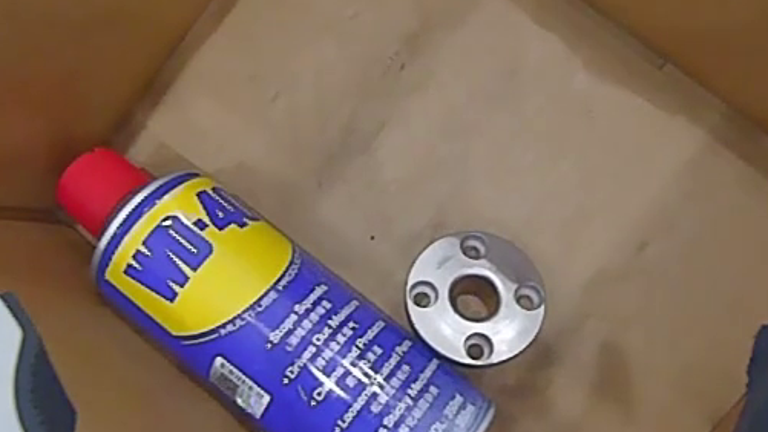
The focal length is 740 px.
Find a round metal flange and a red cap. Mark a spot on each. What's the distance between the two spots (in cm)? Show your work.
Round metal flange: pixel (472, 287), depth ≈ 29.8 cm
Red cap: pixel (98, 180), depth ≈ 28.7 cm
Difference across the image ≈ 15.3 cm
Depth difference = 29.8 - 28.7 = 1.1 cm
Distance = √(difference across the image² + depth difference²) = √(15.3² + 1.1²) = 15.3 cm
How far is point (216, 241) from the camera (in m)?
0.269
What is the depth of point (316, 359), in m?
0.259
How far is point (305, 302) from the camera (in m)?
0.266
